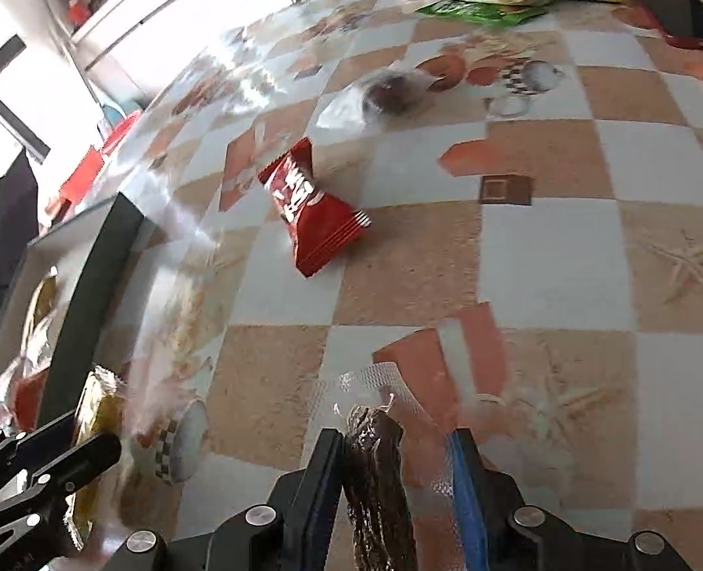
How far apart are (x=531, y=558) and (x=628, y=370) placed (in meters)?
0.091

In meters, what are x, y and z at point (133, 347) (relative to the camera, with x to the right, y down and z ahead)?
(-0.144, 0.036, 0.234)

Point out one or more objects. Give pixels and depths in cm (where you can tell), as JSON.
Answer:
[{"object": "phone", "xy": [691, 19]}, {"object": "checkered tablecloth", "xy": [554, 257], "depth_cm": 15.0}, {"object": "red packet", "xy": [313, 211], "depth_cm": 19.2}, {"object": "dark brown snack bar", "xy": [382, 530], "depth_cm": 10.0}]

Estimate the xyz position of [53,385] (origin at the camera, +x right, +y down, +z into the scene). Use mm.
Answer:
(-206, 59, 212)

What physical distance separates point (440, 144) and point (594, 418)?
16.2 centimetres

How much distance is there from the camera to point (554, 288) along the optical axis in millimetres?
143

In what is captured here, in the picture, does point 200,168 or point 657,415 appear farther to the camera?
point 200,168

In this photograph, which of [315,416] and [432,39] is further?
[432,39]

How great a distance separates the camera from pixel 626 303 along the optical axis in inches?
5.02

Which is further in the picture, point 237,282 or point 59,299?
point 59,299

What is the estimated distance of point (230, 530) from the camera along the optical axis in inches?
2.63

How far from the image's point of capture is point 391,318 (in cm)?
16.6

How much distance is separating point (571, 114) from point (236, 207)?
0.701 feet

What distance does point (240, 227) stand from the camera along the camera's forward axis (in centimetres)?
24.3

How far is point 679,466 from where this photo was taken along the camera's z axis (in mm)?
90

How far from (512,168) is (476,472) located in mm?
152

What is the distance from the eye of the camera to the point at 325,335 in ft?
0.574

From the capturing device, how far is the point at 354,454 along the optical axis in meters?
0.112
